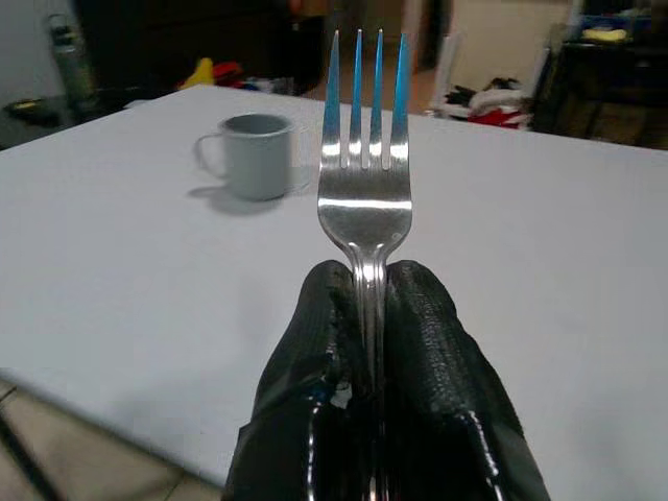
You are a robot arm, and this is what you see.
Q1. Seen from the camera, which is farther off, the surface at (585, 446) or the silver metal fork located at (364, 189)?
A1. The surface at (585, 446) is farther.

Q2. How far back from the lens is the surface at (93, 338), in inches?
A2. The camera is 11.5 inches from the surface at (93, 338).

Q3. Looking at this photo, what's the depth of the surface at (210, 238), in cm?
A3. Maybe 40.3 centimeters.

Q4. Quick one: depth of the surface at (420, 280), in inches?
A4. Roughly 3.2 inches.

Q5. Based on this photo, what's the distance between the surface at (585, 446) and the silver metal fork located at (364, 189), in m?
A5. It comes to 0.221 meters.

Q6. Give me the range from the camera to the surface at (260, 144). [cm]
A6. Roughly 43.0 centimeters.

